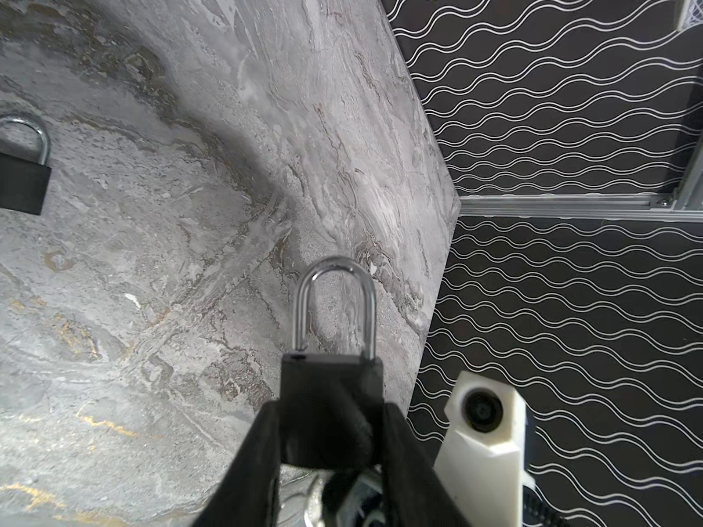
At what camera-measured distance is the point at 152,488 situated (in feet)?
0.80

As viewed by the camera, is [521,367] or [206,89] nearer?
[206,89]

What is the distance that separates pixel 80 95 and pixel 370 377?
9.39 inches

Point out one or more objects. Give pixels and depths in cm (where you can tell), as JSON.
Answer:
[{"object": "silver key ring", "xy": [313, 499]}, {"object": "black padlock", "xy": [332, 382], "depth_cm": 8.9}]

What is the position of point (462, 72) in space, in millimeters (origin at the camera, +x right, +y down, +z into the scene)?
(192, -312, 512)

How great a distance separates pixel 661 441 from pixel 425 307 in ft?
1.26

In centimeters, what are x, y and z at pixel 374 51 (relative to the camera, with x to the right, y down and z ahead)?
(3.2, -28.8, 41.6)

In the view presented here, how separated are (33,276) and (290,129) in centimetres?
24.0

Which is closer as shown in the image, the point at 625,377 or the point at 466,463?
the point at 466,463

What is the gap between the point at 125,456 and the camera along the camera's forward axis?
0.23 m

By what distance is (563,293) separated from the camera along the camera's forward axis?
0.64 metres

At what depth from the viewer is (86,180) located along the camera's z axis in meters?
0.18

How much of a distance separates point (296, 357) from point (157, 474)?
25.4cm

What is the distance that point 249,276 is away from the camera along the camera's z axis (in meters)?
0.29

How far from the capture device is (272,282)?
1.042 ft

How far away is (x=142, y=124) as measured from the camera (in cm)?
20.3

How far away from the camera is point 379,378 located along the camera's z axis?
92 millimetres

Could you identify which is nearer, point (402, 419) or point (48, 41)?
point (402, 419)
